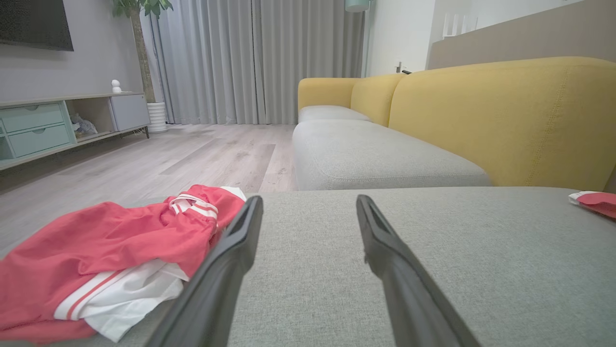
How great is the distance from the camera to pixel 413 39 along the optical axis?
1867 mm

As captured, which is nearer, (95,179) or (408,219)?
(408,219)

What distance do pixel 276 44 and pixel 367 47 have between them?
4.067ft

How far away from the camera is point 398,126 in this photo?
58.72 inches

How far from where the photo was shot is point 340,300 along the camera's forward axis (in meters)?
0.22

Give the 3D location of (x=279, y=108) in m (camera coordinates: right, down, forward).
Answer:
(-0.430, -1.141, 3.529)

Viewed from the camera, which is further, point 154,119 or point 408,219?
point 154,119

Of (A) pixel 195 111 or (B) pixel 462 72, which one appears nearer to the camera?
(B) pixel 462 72

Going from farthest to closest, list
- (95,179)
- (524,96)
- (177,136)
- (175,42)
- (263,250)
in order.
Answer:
1. (175,42)
2. (177,136)
3. (95,179)
4. (524,96)
5. (263,250)

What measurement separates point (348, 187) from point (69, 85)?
2.68m

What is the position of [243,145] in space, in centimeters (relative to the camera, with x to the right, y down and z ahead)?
(-63.4, -38.5, 232.2)

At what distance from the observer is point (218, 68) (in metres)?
3.27

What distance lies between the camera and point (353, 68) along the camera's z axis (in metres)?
3.39

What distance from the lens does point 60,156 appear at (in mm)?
1897

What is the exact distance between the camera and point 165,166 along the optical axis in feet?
5.61

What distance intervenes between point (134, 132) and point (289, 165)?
221.6cm

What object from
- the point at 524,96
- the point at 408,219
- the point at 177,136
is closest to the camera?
the point at 408,219

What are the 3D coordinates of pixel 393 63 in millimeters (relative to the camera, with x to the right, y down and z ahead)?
(838, -1188, 2289)

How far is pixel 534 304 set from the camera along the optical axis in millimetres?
214

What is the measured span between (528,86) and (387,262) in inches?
34.80

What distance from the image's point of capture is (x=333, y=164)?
0.73 m

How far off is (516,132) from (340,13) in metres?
3.27

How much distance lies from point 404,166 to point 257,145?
1837mm
